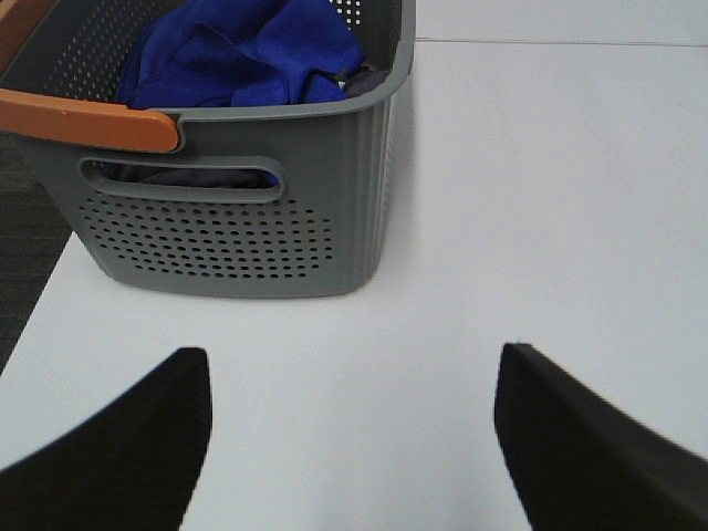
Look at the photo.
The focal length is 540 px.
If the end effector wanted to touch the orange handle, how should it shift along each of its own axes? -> Move the gripper 13.2 cm to the left, 2.9 cm up and 18.8 cm forward.
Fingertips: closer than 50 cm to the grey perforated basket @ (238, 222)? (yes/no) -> yes
